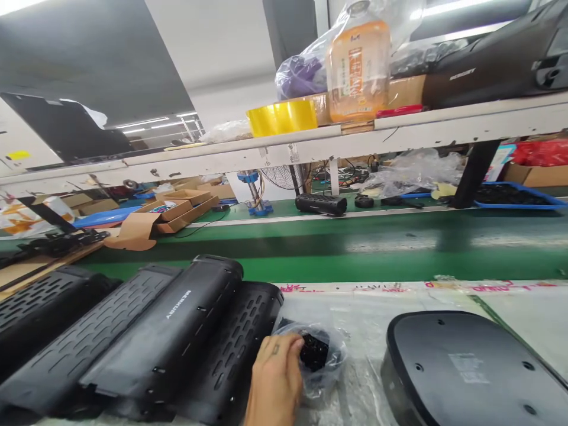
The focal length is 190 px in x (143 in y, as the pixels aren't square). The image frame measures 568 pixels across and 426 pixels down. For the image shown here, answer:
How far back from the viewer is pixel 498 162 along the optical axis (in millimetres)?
815

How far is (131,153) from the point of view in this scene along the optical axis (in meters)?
0.34

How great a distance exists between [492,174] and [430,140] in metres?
1.06

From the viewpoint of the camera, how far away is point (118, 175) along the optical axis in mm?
354

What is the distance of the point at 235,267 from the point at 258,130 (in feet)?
1.08

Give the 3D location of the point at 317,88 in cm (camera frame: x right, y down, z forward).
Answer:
(7.3, -35.5, 40.1)

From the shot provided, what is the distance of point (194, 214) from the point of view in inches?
41.97

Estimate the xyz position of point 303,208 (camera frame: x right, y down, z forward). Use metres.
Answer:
(0.098, -0.030, 0.894)

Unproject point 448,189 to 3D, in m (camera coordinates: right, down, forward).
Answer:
(0.719, -0.134, 0.773)

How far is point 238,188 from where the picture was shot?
86.23 inches

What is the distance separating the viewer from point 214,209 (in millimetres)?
1156

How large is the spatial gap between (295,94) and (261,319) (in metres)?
0.58

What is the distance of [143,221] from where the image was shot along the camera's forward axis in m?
0.94

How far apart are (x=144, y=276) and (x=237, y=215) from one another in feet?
2.32

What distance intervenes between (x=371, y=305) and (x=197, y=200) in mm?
1096

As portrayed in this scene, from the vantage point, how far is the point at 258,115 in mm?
277

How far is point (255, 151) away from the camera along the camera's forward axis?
0.950 ft

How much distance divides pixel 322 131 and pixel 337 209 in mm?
567
